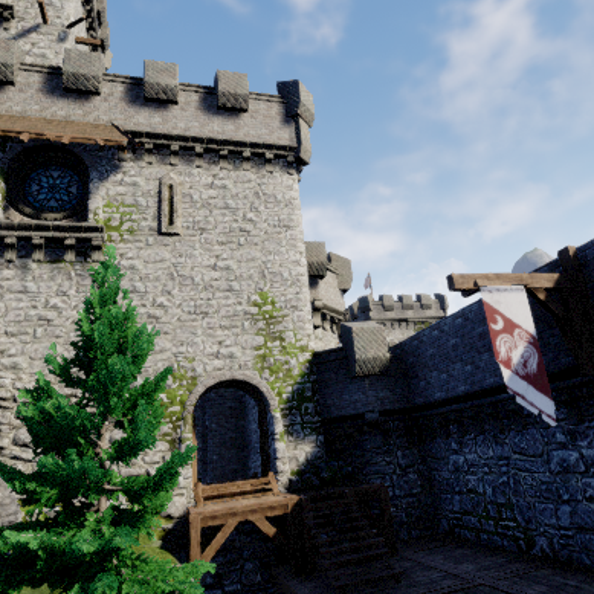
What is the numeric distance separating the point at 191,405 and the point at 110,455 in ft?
27.8

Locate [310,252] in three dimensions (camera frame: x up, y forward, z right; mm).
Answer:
(2314, 25034, 765)

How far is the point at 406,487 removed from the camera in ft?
59.1

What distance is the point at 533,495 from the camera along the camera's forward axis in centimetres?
1292

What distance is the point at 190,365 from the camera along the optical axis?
18.3m

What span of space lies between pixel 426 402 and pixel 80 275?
13.3m

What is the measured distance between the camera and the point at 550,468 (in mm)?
12295

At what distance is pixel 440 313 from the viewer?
58.6 m

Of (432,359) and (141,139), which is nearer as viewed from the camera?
(432,359)

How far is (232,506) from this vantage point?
48.1 ft

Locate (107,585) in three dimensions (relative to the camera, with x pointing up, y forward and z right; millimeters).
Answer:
(-4252, 7699, -2768)

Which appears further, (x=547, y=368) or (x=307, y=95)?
(x=307, y=95)

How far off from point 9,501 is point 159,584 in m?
5.90

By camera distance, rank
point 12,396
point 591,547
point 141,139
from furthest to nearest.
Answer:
point 141,139
point 12,396
point 591,547

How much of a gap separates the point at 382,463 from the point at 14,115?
1908 centimetres

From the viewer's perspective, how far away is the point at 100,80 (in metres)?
20.1

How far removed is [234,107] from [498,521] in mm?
18808

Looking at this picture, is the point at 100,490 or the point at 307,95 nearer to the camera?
the point at 100,490

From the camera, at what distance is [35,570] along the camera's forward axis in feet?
27.7

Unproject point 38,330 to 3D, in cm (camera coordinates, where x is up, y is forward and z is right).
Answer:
(-110, 1748, -871)

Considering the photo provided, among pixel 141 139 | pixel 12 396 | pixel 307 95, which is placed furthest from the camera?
pixel 307 95

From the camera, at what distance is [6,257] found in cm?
1774

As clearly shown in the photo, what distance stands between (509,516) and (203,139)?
17.9 metres
